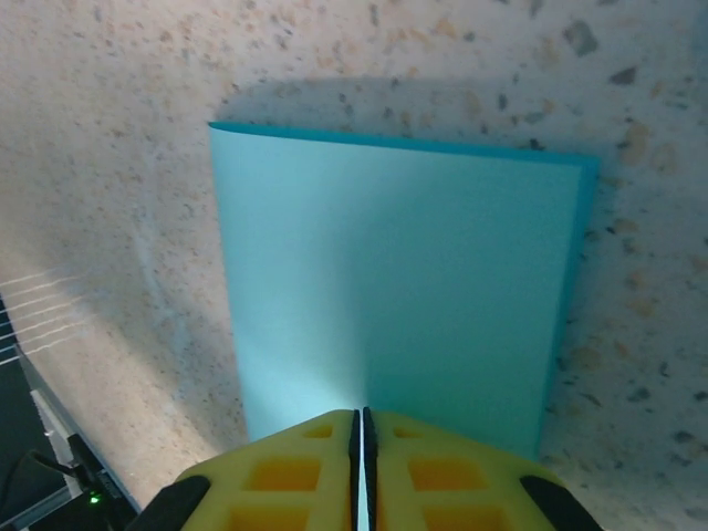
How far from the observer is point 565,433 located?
0.077 metres

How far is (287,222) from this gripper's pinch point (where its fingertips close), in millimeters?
50

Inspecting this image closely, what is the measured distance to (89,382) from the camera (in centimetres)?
34.3

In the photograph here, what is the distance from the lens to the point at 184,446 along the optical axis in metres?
0.229

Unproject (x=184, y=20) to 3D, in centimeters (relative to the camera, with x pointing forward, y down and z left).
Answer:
(11.3, -6.6, 4.5)

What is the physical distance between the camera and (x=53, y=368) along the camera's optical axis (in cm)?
44.8

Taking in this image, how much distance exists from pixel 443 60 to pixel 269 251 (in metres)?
0.062

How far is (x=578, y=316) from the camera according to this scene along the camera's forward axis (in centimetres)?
6.9

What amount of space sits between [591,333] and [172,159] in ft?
0.423

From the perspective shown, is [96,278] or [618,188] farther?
[96,278]

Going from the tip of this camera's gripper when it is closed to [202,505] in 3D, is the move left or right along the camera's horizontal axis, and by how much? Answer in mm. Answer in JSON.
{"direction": "left", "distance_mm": 21}

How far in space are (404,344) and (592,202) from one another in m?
0.046

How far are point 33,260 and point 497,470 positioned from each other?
0.389 meters

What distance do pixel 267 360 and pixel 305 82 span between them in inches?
3.11

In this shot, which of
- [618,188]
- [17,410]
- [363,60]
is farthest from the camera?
[17,410]

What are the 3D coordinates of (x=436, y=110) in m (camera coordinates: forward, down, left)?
(0.074, -0.027, -0.014)

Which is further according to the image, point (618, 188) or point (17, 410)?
point (17, 410)

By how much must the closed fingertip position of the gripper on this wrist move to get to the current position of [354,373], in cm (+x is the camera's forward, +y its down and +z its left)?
(1.2, -1.0, 0.2)

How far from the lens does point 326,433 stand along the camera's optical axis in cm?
7.9

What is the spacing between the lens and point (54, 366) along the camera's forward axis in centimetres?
43.7

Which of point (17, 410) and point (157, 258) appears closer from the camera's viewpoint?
point (157, 258)

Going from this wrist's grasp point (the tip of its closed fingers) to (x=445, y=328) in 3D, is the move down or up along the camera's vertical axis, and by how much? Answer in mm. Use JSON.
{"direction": "up", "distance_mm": 23}

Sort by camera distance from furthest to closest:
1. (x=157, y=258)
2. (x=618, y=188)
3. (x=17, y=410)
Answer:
1. (x=17, y=410)
2. (x=157, y=258)
3. (x=618, y=188)

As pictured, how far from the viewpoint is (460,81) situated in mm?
70

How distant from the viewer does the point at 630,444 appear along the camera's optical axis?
70 millimetres

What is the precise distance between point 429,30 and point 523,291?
0.149ft

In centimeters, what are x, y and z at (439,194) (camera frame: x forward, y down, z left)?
(7.5, -1.3, -1.5)
